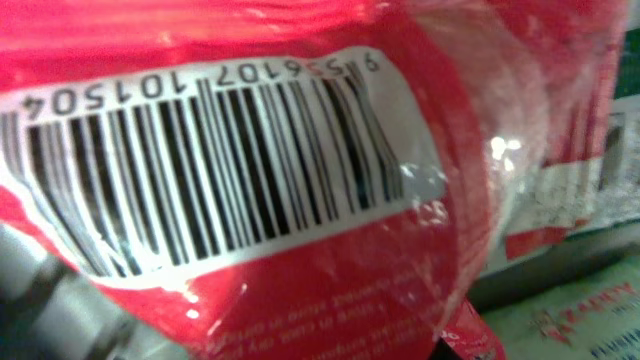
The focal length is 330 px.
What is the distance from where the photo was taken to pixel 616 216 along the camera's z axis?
0.128 metres

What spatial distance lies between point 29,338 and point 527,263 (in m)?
0.189

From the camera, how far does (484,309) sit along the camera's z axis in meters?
0.144

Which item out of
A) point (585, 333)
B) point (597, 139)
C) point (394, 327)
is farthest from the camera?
point (585, 333)

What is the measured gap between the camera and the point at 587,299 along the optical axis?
135mm

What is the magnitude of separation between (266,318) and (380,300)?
23 millimetres

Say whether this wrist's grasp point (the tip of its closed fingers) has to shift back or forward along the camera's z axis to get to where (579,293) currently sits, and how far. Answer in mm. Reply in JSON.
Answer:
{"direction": "forward", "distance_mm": 43}

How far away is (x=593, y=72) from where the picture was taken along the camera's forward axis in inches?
3.64

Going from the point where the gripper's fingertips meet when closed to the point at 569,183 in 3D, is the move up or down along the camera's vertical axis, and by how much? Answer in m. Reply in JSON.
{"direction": "up", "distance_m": 0.033}

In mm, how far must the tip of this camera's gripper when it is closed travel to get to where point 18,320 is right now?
101

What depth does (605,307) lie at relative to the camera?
5.13 inches

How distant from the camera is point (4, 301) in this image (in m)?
0.104

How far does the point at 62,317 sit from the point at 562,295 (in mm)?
198

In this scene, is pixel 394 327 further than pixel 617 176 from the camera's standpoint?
No

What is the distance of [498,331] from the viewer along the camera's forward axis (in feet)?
0.442

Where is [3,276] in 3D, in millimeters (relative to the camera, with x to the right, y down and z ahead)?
(-101, 30, 102)

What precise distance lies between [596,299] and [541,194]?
0.071m

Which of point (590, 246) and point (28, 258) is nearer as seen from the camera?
point (28, 258)

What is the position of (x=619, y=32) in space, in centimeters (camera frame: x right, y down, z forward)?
(8.4, -4.2, 9.1)

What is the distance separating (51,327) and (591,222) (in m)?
0.204

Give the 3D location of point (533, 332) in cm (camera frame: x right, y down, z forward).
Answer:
(8.6, 6.2, 13.1)

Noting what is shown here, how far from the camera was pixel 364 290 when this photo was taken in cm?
6.4

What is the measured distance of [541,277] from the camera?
0.467 ft

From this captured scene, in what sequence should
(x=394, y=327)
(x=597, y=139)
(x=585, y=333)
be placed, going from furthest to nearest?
(x=585, y=333), (x=597, y=139), (x=394, y=327)

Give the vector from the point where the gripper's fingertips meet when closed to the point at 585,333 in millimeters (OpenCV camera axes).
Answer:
(103, 26, 30)

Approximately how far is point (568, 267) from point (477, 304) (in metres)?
0.045
